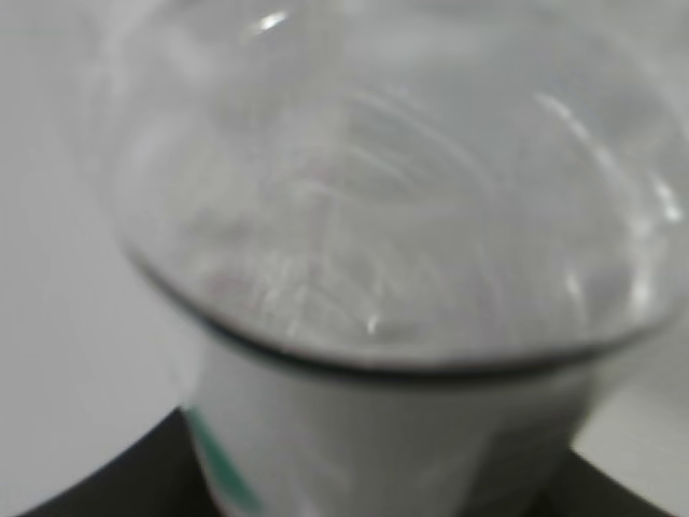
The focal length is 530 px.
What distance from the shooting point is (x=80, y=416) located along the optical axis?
10.85 inches

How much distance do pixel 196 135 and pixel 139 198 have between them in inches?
1.89

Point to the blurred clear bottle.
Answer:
[377,217]

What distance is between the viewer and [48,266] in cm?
26.6

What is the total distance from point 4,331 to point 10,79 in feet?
0.447

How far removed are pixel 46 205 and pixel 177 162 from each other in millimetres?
65

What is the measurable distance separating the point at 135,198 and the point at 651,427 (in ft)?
0.841

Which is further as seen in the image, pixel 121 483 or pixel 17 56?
pixel 17 56

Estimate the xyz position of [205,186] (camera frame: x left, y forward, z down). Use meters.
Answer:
(0.069, 0.263, -0.027)

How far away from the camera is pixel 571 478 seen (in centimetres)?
7.5

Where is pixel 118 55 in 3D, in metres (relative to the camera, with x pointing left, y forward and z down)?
(0.133, 0.315, -0.109)

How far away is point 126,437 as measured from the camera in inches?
11.16

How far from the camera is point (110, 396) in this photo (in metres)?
0.283

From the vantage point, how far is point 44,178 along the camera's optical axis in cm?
26.8

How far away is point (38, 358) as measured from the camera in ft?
0.874

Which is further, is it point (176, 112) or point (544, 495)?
point (176, 112)

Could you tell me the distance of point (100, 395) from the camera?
0.280 meters
